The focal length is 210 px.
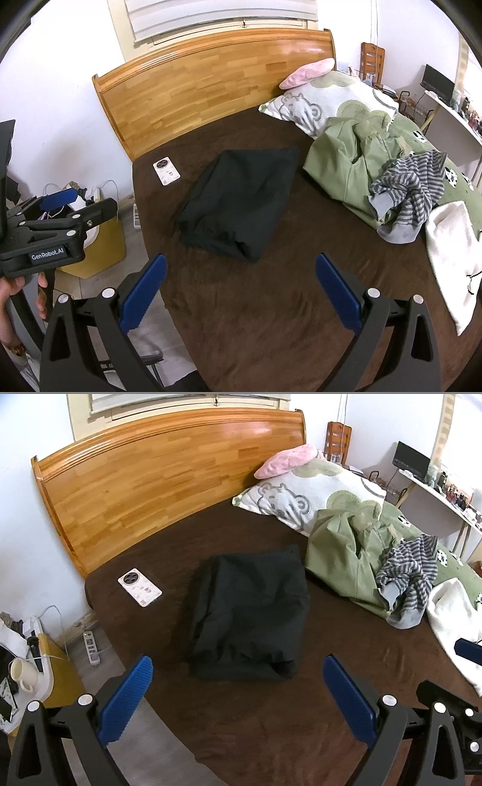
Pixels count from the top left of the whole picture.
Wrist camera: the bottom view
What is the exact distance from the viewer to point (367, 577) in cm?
58.3

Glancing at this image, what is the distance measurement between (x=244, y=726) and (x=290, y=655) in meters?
0.188

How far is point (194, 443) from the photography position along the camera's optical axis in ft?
2.268

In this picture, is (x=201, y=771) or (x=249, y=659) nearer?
(x=249, y=659)

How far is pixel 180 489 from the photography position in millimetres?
768

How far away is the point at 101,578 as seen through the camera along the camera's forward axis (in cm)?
61.4

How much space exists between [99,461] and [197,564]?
0.497 metres

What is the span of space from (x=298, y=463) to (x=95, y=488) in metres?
0.806

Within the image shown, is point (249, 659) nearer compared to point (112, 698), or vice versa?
point (112, 698)

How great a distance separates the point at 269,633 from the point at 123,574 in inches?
20.28

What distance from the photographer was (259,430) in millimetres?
866

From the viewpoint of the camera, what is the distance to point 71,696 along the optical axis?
1.966 ft

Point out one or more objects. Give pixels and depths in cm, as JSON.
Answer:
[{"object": "bed", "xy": [267, 730], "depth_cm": 38.5}]

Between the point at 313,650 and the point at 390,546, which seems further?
the point at 390,546

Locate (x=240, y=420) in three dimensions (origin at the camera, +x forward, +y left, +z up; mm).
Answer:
(758, -5, 794)

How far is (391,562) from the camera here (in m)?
0.610

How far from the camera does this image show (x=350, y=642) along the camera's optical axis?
0.541 metres

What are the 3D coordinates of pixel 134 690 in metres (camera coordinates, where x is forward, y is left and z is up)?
(0.083, 0.051, -0.048)
